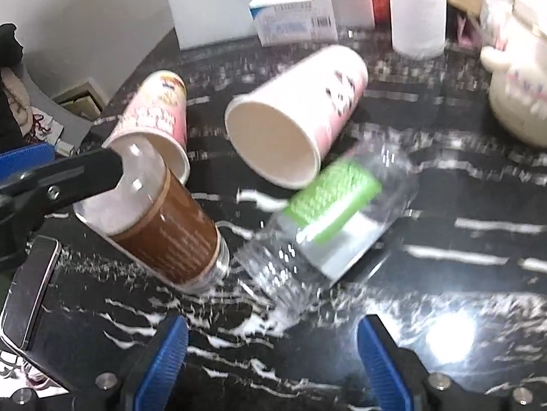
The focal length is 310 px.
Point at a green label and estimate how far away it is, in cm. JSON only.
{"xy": [345, 187], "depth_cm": 18.7}
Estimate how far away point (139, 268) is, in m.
0.275
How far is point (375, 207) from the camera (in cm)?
18.7
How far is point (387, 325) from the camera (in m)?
0.196
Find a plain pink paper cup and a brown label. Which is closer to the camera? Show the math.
Plain pink paper cup: pixel (283, 128), depth ≈ 21.9 cm
Brown label: pixel (176, 240), depth ≈ 18.6 cm
Compare the depths: 18.6 < 21.9
Closer to the camera: brown label
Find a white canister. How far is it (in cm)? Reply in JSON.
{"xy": [409, 15], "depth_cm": 28.4}
